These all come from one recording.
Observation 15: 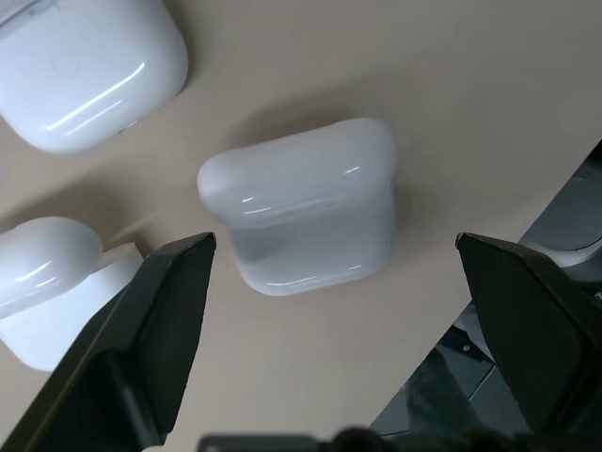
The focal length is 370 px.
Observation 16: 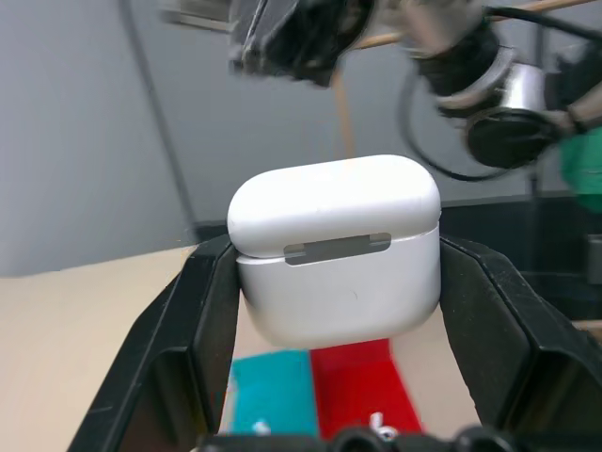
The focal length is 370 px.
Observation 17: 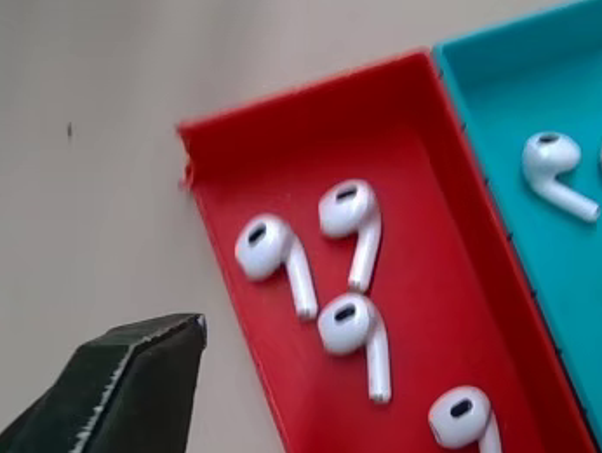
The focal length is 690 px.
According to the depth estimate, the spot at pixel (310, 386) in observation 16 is 316 mm from the camera.
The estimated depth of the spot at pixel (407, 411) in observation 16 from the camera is 279 mm.
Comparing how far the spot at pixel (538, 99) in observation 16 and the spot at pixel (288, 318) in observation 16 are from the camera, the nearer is the spot at pixel (288, 318) in observation 16.
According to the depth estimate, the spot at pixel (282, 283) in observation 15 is 106 mm from the camera.
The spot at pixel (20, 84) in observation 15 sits 80 mm from the camera.
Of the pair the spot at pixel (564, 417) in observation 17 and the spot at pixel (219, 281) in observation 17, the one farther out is the spot at pixel (219, 281) in observation 17.
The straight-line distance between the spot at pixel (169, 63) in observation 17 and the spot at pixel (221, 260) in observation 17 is 66 mm.
